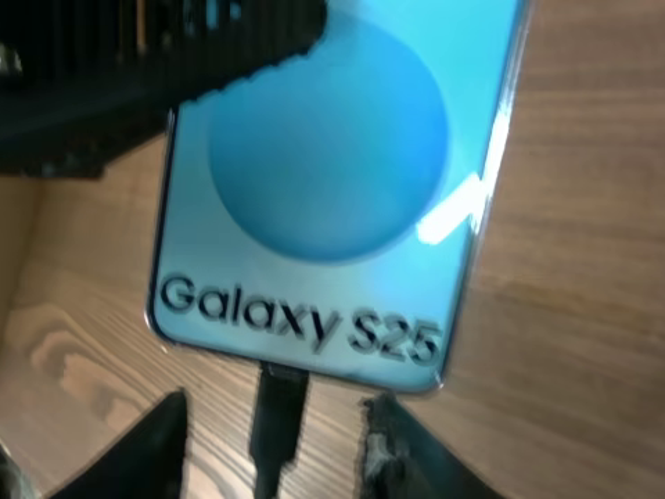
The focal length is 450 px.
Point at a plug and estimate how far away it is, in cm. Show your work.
Position in the image: (279, 408)
Edge pixels: (251, 428), (300, 437)
Apparent span = √((300 − 251)² + (437 − 428)²) = 50 px
Physical span ≈ 1.2 cm
Depth = focal length × physical span ÷ apparent span = 450 × 1.2 ÷ 50 = 10.8 cm
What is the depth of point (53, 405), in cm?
62.4
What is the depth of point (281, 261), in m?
0.099
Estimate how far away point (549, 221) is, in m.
0.309
